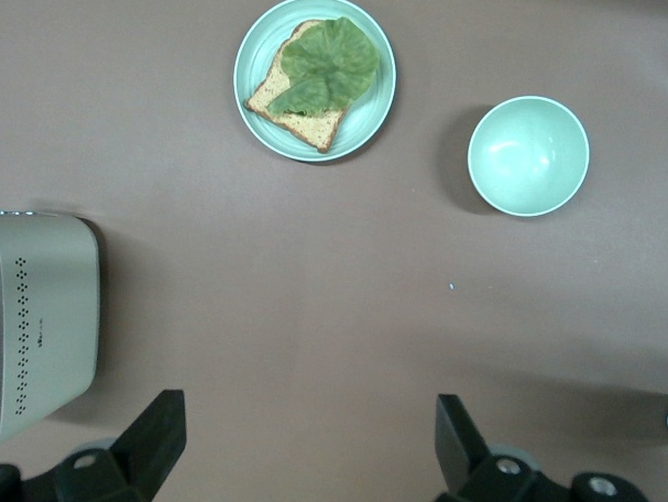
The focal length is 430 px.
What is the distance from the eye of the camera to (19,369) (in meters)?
0.442

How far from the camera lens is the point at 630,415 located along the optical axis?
1.781 feet

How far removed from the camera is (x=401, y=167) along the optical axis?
0.543 meters

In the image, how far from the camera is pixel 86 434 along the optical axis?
1.972 ft

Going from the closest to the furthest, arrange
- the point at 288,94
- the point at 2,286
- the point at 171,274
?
1. the point at 2,286
2. the point at 288,94
3. the point at 171,274

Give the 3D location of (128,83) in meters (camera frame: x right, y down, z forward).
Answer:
(-0.270, -0.220, 0.560)

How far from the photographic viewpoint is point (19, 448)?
2.001 ft

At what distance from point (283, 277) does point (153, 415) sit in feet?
1.424

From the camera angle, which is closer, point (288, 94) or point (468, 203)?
point (288, 94)

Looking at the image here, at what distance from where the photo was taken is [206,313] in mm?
576

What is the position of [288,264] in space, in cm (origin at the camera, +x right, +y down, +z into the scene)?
(-5.9, 1.8, 56.3)

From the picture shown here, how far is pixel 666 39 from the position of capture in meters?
0.509

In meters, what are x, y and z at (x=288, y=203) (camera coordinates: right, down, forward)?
(-0.058, -0.062, 0.557)

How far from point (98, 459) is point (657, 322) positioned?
0.635 metres

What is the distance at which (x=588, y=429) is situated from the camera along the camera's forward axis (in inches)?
21.57

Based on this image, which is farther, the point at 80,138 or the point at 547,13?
the point at 80,138

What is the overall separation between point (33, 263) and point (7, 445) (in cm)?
34.3

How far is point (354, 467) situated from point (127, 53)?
628mm

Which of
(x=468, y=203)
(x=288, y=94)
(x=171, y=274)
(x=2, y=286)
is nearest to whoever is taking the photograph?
(x=2, y=286)

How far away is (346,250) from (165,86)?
31.8 centimetres

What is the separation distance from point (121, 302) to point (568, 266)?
593 millimetres

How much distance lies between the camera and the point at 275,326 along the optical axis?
0.570 m

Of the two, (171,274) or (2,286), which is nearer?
(2,286)
